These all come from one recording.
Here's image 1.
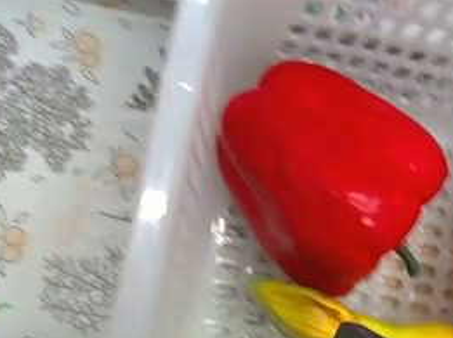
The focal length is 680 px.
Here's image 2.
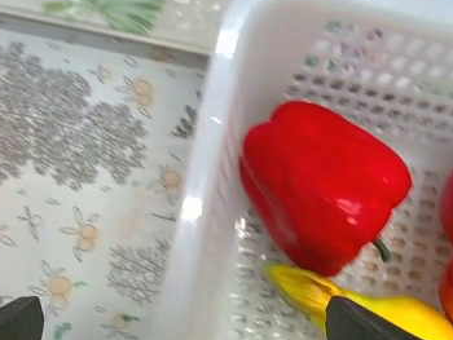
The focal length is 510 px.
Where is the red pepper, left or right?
Right
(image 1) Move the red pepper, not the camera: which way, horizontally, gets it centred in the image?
Left
